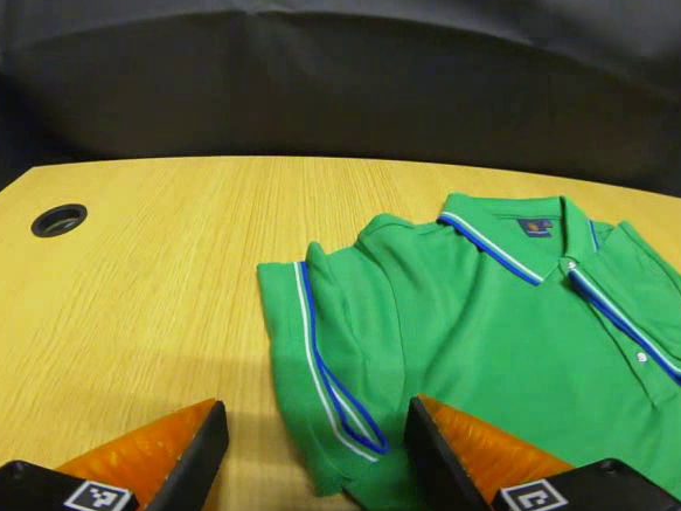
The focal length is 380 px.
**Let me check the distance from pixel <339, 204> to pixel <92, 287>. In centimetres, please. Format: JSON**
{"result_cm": 19}

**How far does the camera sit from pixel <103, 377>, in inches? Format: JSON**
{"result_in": 6}

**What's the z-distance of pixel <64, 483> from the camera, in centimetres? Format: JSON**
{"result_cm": 6}

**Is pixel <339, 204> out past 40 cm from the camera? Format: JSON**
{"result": false}

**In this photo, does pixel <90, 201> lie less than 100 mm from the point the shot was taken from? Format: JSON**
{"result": false}

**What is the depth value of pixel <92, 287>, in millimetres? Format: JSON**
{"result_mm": 189}

